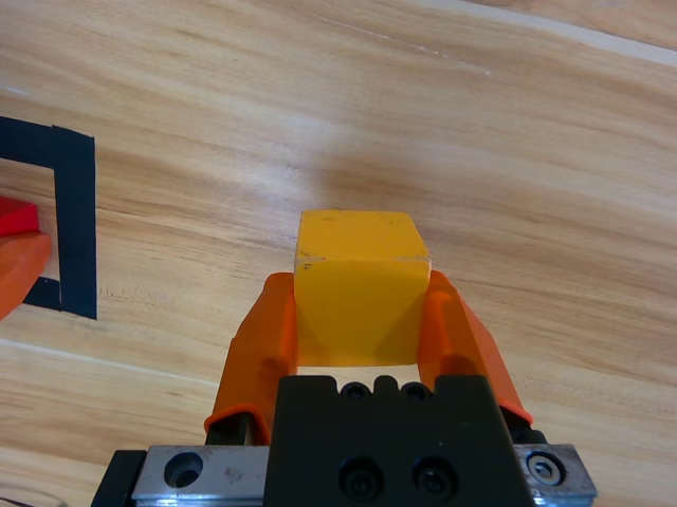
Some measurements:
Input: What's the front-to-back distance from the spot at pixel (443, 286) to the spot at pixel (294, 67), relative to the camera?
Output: The spot at pixel (294, 67) is farther by 4.8 cm.
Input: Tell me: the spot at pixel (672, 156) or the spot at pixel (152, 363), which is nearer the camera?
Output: The spot at pixel (672, 156), it seems.
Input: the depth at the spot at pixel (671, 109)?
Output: Somewhere near 17.6 cm.
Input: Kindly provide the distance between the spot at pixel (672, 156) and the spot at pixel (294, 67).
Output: They're about 17.2 cm apart.
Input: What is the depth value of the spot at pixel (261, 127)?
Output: The camera is 18.6 cm from the spot at pixel (261, 127).
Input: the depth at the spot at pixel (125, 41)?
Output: Roughly 17.4 cm from the viewpoint.
